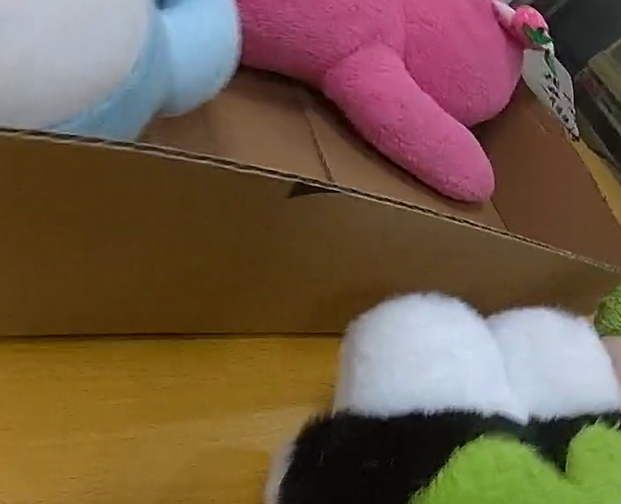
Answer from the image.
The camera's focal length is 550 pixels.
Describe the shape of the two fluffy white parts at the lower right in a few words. rounded, like domes
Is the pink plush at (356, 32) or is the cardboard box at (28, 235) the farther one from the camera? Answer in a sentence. In this photo, of the pink plush at (356, 32) and the cardboard box at (28, 235), the more distant one is the pink plush.
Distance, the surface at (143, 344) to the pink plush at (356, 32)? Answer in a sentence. The surface at (143, 344) and the pink plush at (356, 32) sit about 205 mm from each other.
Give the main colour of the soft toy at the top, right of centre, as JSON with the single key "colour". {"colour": "pink"}
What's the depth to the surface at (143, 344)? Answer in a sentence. By my estimate, the surface at (143, 344) is 176 mm from the camera.
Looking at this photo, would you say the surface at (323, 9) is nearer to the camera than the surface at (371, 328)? No
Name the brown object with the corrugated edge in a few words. a cardboard box
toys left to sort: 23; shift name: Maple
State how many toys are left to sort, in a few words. 23 toys
